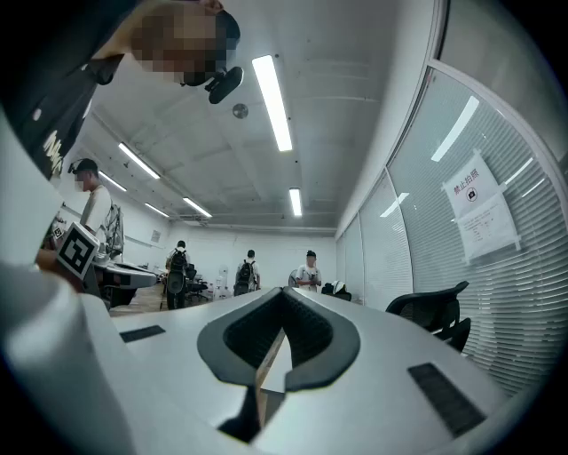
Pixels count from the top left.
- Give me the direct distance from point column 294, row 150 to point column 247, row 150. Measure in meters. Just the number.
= 1.08
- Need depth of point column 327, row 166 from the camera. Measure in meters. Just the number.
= 2.97
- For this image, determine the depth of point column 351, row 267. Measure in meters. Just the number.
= 2.55
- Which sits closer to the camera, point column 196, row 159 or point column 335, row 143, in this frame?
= point column 335, row 143
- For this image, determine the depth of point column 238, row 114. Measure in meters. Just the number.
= 1.24
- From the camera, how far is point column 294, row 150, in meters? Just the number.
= 2.72
